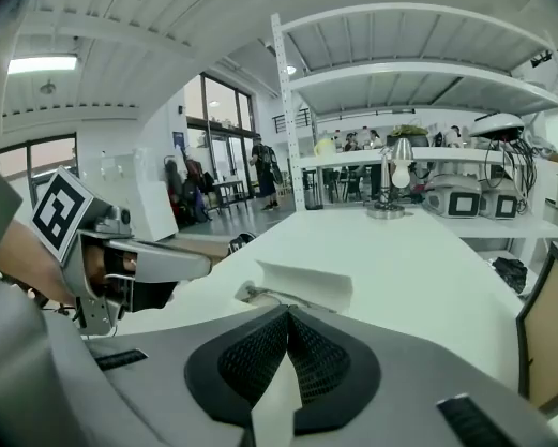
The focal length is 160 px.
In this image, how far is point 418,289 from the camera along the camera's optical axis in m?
0.19

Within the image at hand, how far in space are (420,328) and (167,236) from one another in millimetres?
3480

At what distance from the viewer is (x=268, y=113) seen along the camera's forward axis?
5793 mm

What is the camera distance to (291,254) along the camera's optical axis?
0.39 m

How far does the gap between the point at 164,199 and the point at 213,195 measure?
1.55 metres

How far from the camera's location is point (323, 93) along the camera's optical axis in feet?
2.54

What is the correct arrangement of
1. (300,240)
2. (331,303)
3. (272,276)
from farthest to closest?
(300,240) > (272,276) > (331,303)

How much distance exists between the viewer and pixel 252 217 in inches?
118.70

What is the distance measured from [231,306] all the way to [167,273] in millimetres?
124

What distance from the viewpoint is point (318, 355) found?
0.06 m

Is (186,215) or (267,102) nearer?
(186,215)

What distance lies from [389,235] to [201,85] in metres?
5.98

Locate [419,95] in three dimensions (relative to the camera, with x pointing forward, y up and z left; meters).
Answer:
(0.682, 0.857, -0.913)

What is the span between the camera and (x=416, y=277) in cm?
21.7

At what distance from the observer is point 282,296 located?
0.21m

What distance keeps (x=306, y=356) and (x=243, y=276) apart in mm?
272

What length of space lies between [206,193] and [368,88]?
388.0cm

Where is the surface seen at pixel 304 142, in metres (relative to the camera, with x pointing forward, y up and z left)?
(6.014, 3.257, -0.994)

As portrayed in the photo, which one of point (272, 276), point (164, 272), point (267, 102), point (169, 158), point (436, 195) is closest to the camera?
point (164, 272)

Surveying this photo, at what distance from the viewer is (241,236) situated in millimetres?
1761

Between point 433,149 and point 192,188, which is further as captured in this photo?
point 192,188

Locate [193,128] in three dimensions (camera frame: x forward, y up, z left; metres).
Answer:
(3.819, 2.589, 2.367)

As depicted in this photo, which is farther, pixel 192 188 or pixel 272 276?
pixel 192 188
